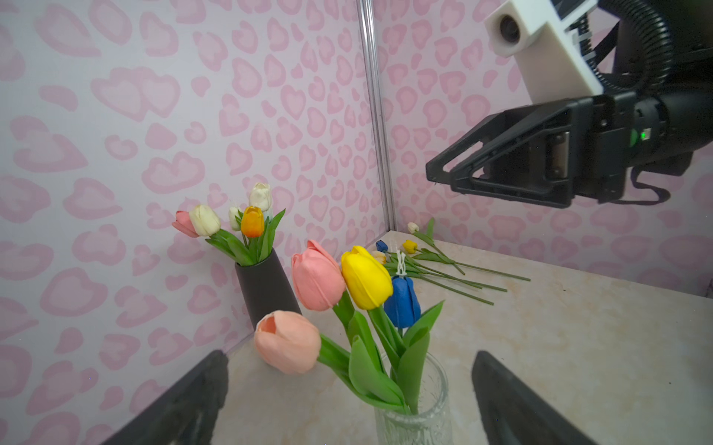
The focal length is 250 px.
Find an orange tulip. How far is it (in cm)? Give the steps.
Location: (253, 220)
Endpoints: (252, 206), (252, 237)
Apparent size = 237 - 206 = 31 px
True size ~ 4.2 cm
Depth = focal length * true size / apparent size = 250 * 4.2 / 31 = 33.9 cm
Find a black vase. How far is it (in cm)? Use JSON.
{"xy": [268, 294], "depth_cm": 43.9}
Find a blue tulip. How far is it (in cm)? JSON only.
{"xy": [402, 308], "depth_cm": 21.6}
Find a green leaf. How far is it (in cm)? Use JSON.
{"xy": [372, 382], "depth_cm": 17.7}
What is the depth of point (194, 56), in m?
0.468
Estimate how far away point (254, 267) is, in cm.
41.9
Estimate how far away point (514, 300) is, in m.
0.522
